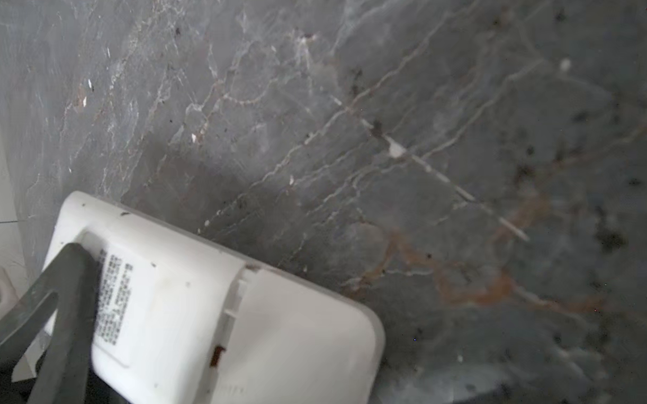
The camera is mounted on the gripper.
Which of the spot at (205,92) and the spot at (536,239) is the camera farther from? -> The spot at (205,92).
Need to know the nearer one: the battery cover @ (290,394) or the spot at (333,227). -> The battery cover @ (290,394).
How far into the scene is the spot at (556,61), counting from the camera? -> 7.6 centimetres.
